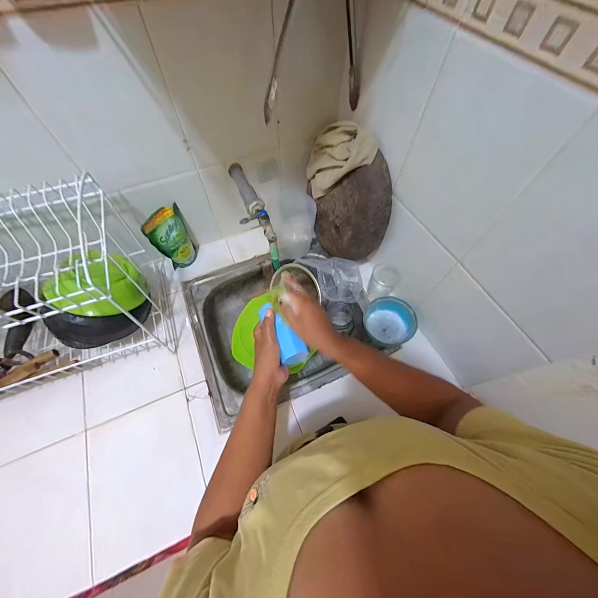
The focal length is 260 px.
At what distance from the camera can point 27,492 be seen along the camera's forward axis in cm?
51.0

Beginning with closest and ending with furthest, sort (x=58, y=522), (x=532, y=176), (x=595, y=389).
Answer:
1. (x=532, y=176)
2. (x=595, y=389)
3. (x=58, y=522)

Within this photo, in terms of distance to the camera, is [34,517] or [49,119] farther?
[34,517]

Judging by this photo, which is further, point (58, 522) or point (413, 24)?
point (58, 522)

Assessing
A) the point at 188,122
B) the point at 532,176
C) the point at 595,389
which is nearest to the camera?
the point at 532,176

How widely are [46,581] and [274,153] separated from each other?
101.4 centimetres

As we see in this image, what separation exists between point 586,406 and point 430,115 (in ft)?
1.551

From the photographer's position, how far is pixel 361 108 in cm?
52.5

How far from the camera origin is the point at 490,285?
42.3 centimetres

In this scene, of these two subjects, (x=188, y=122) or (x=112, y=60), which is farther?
(x=188, y=122)

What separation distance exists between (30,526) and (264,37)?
1013 mm

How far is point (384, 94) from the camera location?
457mm

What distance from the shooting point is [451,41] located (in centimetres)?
33.1

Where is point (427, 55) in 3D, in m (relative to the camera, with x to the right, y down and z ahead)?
(0.181, -0.343, 0.365)

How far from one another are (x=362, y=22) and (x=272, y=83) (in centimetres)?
18.5

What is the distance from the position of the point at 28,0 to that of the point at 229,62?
255mm

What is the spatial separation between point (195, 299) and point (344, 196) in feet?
1.436

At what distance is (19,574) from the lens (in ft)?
1.588

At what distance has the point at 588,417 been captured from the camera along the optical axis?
0.358 m

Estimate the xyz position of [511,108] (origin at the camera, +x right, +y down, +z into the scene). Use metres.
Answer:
(0.249, -0.223, 0.302)

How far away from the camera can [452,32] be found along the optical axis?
32.6cm

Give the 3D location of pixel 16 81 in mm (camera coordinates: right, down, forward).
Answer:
(-393, -302, 359)

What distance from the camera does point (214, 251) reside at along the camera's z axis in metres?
0.743
